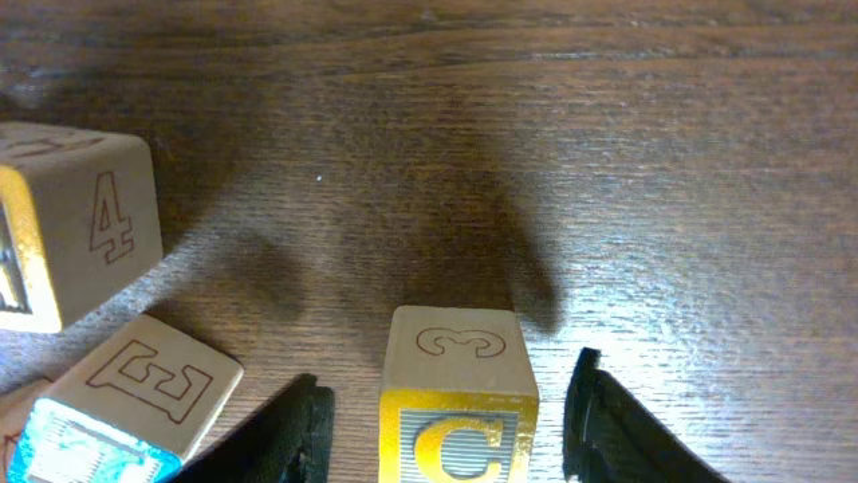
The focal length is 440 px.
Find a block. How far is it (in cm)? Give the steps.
Location: (460, 393)
Endpoints: (381, 394), (538, 394)
Apparent span = 538 - 381 = 157 px
True span: about 3.0 cm
Distance = focal length * true span / apparent span = 440 * 3.0 / 157 = 8.4 cm
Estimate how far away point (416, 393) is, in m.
0.081
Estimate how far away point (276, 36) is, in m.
0.086
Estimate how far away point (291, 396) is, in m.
0.077
